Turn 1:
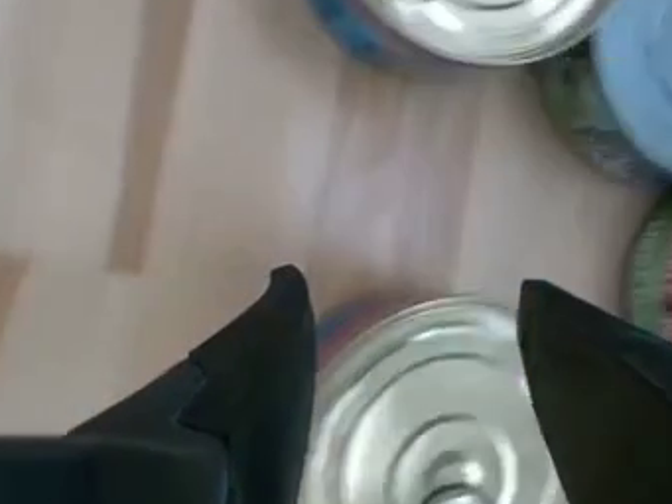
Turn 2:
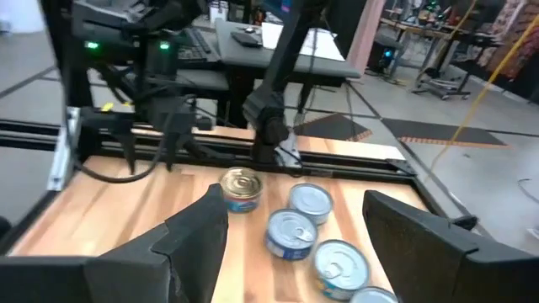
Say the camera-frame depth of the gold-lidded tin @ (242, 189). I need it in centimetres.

Approx. 50 cm

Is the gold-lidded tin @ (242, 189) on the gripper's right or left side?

Left

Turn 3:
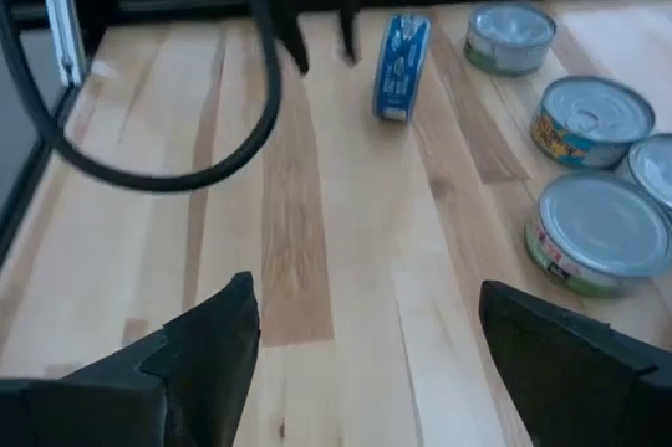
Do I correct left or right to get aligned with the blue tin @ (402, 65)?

Right

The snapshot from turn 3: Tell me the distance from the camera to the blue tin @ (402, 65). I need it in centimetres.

Approx. 33 cm

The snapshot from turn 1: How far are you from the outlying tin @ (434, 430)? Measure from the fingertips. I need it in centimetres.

Approx. 6 cm

